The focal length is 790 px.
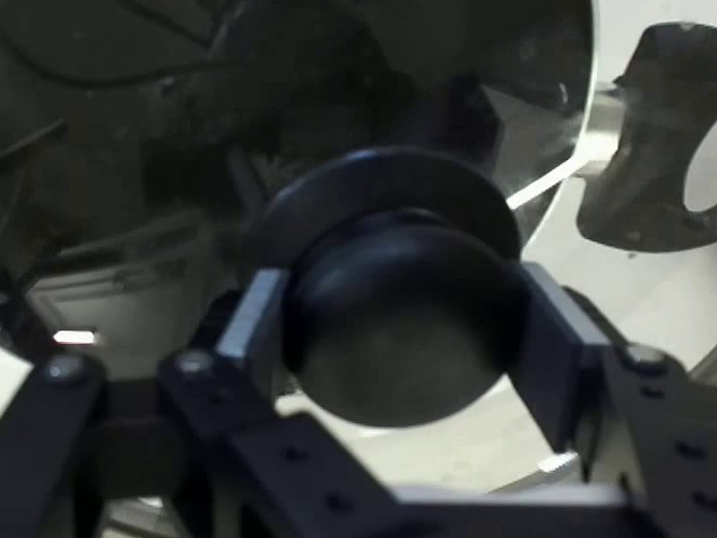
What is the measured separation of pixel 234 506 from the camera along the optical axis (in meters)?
0.10

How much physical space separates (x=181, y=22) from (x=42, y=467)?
0.11m

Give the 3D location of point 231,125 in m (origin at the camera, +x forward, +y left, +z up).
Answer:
(0.189, 0.031, 0.035)

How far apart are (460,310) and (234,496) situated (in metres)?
0.07

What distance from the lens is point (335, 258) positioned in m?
0.16

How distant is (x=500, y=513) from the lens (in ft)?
0.32

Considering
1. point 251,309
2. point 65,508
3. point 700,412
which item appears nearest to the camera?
point 65,508

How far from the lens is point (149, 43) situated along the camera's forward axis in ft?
0.58

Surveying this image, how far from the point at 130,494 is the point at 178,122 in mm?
101

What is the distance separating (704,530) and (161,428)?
0.07 metres

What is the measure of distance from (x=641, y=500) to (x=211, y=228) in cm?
13.1

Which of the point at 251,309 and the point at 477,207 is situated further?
the point at 477,207

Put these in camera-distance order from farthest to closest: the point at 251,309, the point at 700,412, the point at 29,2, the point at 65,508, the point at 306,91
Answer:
the point at 306,91 > the point at 29,2 > the point at 251,309 > the point at 700,412 > the point at 65,508

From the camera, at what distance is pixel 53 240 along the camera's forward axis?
0.20m

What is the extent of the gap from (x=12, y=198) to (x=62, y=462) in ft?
0.37

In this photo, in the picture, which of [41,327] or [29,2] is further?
[41,327]

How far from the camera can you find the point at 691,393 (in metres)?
0.12

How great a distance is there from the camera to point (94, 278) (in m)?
0.20

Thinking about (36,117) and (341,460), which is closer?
(341,460)

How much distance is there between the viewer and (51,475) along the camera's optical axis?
92mm

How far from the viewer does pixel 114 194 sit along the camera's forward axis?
7.59 inches

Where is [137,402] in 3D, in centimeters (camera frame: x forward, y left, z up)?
(11.0, 3.1, -1.9)

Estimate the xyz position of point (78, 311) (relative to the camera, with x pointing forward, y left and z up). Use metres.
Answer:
(0.206, 0.075, -0.012)
